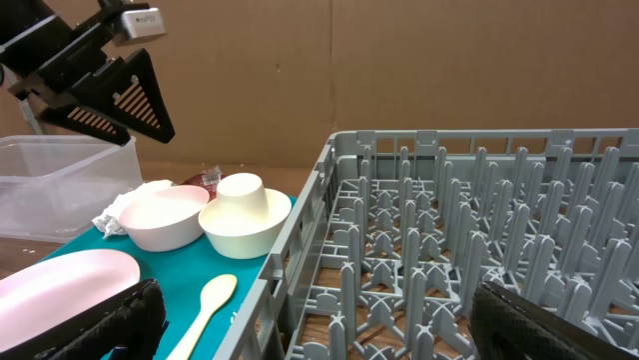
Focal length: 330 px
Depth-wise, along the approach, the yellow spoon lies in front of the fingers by twenty centimetres.
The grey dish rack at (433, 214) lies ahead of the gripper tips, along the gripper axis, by thirty-three centimetres.
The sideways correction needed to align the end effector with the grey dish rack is sixteen centimetres right.
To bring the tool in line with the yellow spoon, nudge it left.
